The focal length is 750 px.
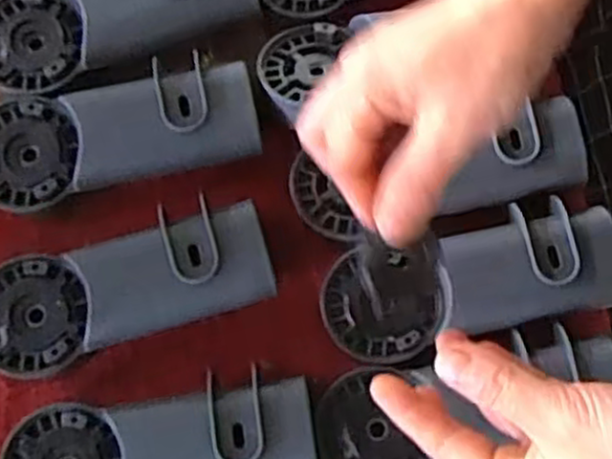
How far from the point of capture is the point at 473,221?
1.353ft

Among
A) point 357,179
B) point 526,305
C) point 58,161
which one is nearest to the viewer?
point 357,179

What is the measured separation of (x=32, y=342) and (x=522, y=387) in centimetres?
26.4

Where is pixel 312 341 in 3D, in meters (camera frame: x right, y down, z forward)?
(0.004, 0.063, 0.420)

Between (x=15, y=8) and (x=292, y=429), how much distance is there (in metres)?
0.290

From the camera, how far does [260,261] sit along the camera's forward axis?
406mm

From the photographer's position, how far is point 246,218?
1.341ft

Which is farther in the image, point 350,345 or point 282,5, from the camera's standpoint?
point 282,5

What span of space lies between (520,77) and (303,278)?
0.193 metres

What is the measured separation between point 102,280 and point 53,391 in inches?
2.94

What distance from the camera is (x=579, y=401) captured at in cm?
26.7

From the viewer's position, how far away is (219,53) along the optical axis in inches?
18.17

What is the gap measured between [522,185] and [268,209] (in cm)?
14.4

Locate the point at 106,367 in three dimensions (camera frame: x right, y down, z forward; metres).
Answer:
(-0.110, 0.077, 0.422)

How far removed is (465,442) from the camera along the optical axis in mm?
303

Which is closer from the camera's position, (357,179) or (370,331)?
(357,179)

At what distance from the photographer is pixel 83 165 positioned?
415 millimetres

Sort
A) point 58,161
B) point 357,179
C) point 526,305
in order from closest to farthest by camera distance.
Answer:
point 357,179 < point 526,305 < point 58,161

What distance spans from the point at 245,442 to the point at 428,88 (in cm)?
20.4

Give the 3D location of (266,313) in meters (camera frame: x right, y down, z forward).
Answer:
(-0.022, 0.047, 0.425)

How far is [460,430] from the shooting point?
12.13 inches

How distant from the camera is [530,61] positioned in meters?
0.275
